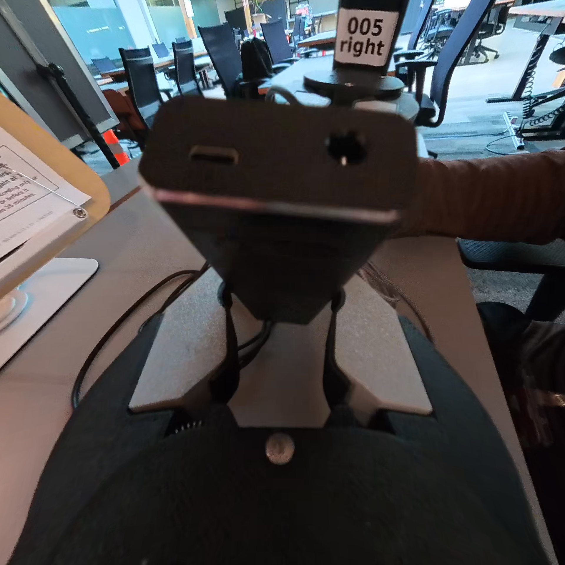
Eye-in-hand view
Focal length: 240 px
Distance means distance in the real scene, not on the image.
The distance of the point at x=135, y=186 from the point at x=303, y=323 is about 22.3 inches.
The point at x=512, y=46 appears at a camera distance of 155.9 inches.
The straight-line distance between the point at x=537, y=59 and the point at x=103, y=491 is 160.9 inches.
